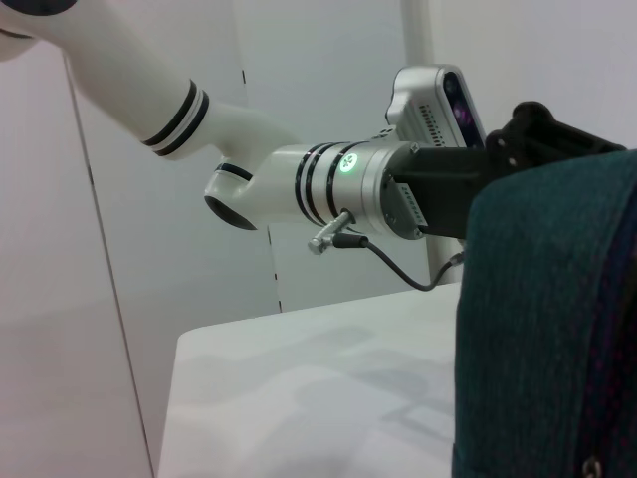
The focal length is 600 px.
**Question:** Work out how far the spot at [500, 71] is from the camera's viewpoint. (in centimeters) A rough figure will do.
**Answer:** Approximately 99 centimeters

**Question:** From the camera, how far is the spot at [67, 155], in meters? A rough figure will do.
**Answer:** Approximately 1.42 meters

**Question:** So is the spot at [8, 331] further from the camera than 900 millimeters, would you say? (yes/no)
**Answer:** Yes

